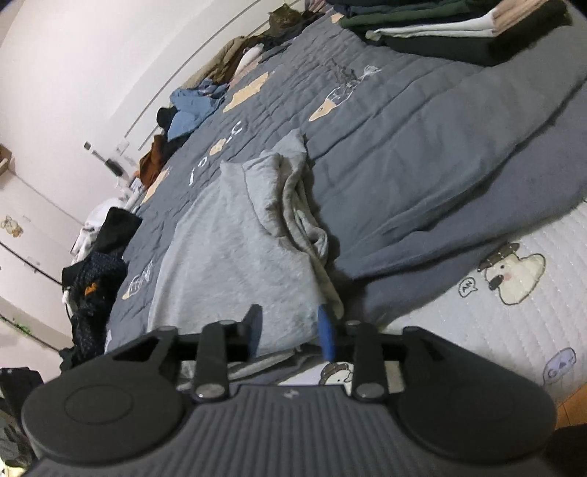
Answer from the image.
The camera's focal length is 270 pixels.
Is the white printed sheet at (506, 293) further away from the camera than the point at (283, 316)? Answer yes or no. no
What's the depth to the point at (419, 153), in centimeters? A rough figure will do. Looks like 21 centimeters.
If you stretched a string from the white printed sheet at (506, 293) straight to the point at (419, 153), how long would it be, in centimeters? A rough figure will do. About 14 centimeters.
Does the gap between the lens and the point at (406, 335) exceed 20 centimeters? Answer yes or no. no
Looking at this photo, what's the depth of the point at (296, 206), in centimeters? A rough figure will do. It's about 25 centimeters away.
